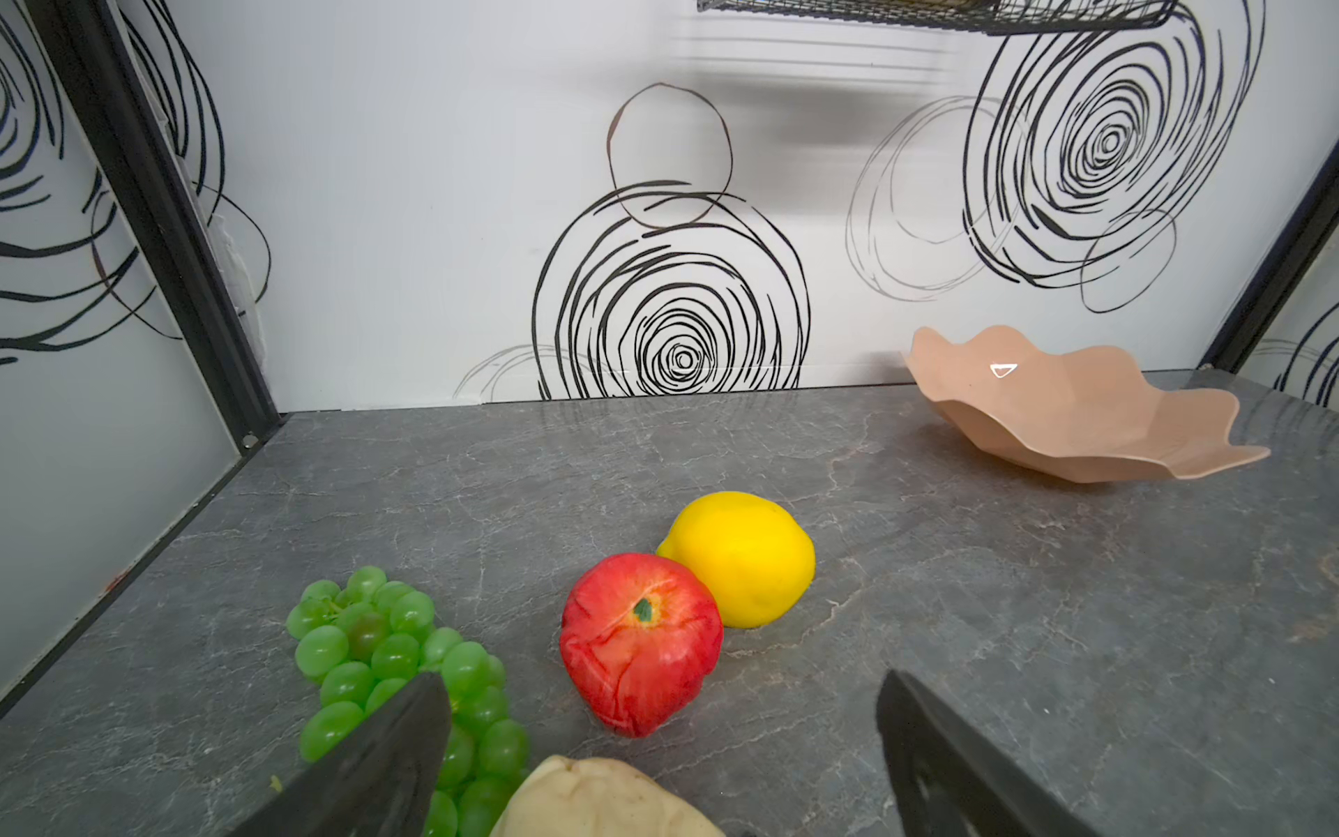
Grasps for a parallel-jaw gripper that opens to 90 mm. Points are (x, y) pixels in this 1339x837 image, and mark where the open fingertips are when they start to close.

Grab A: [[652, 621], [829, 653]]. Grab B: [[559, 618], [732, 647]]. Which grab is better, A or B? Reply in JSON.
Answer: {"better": "B", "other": "finger_hits_object"}

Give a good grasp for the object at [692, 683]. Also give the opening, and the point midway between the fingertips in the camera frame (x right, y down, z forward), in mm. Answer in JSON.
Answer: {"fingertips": [[547, 620], [742, 681]], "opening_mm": 90, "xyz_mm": [-11, 91, 205]}

